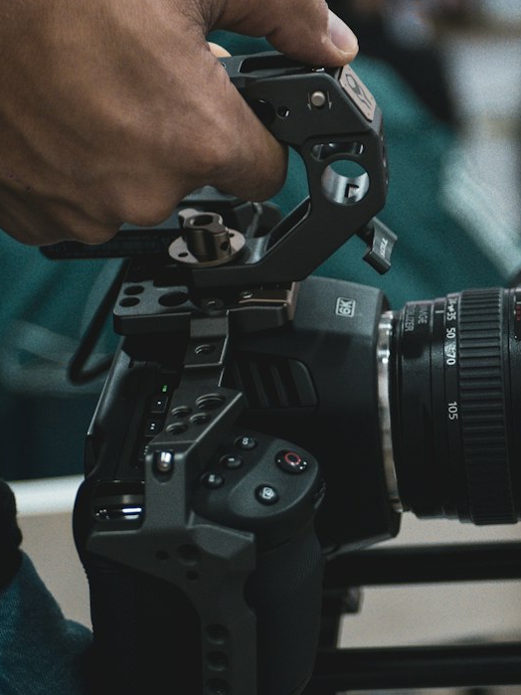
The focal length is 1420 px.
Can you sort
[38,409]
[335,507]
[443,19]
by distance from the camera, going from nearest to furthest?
1. [335,507]
2. [38,409]
3. [443,19]

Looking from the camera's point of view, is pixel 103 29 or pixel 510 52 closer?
pixel 103 29

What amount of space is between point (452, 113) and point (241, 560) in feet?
7.06

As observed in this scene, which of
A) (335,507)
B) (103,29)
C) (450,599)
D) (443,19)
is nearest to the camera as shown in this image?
(103,29)

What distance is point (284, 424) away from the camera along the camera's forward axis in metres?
0.66

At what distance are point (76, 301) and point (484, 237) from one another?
1.38ft

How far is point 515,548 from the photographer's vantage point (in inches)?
29.6

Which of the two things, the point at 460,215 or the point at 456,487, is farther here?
the point at 460,215

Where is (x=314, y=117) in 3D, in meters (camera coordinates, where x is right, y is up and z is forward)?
(0.02, 0.10, 0.62)

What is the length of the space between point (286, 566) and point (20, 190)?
193 millimetres

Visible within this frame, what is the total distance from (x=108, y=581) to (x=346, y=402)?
137 millimetres

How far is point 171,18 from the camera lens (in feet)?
1.88

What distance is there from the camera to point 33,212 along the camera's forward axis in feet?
2.00

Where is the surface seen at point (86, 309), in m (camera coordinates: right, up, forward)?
(-0.17, 0.04, 1.40)

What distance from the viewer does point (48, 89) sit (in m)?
0.56

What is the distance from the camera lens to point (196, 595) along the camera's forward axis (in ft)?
1.91

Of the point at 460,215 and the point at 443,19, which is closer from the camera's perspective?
the point at 460,215

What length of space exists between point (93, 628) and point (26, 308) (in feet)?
2.65

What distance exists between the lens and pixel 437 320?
688mm

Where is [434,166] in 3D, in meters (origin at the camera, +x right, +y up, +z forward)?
(0.18, 0.19, 1.50)

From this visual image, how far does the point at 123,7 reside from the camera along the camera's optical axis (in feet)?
1.85

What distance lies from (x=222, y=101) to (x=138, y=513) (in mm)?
174

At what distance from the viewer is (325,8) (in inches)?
24.9
